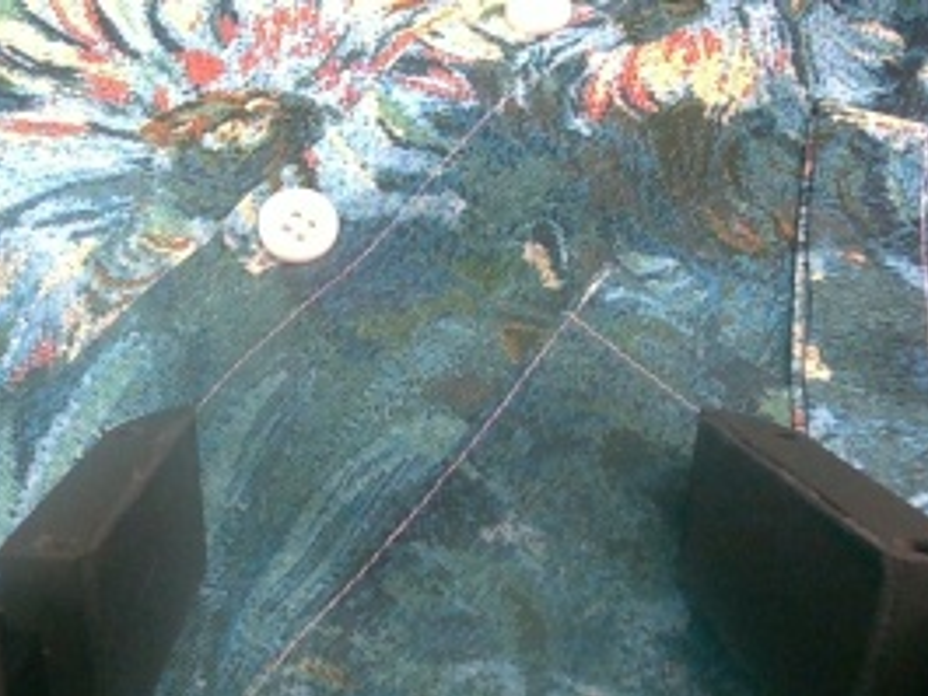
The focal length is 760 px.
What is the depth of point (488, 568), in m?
0.099
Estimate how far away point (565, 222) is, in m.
0.120
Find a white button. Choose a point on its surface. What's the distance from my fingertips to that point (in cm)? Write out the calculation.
Where the fingertips would meet: pixel (436, 463), depth ~ 11.2 cm
White button: pixel (299, 225), depth ~ 12.1 cm
Ahead = object depth - fingertip depth = 12.1 - 11.2 = 0.9 cm
Right of the fingertips ~ -2.1 cm
Down from the fingertips ~ -3.7 cm
Total distance = sqrt(ahead**2 + right**2 + down**2) = sqrt(0.9**2 + (-2.1)**2 + (-3.7)**2) = 4.3 cm
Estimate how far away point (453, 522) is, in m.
0.102
